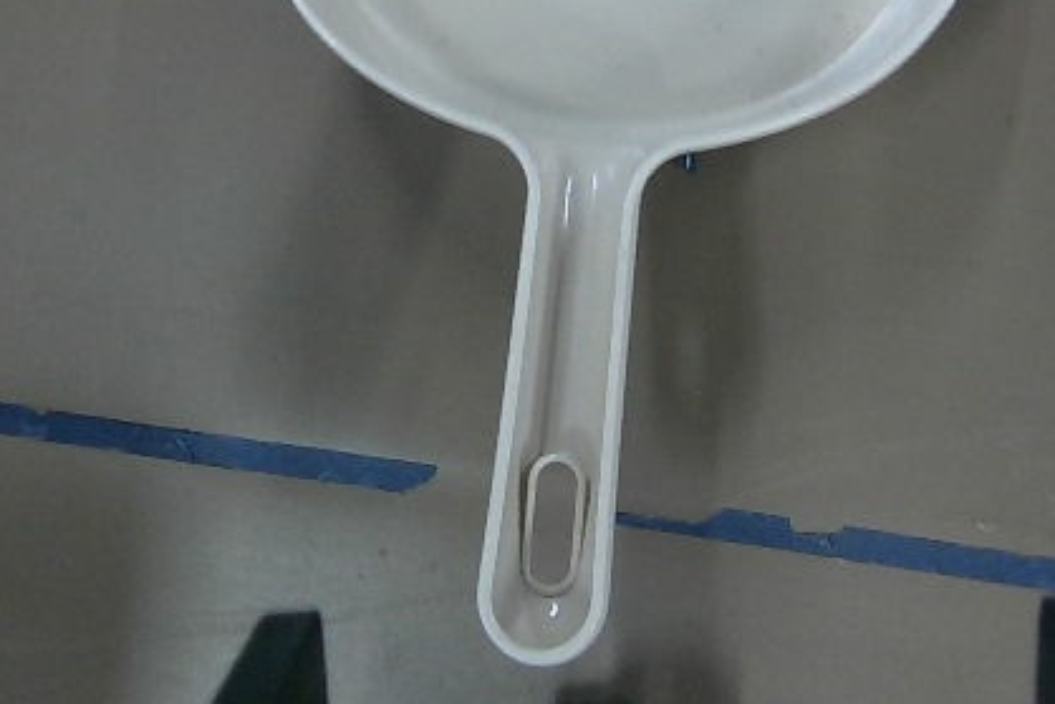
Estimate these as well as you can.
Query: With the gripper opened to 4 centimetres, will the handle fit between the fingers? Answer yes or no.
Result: yes
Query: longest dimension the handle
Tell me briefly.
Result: That's around 12.8 centimetres.
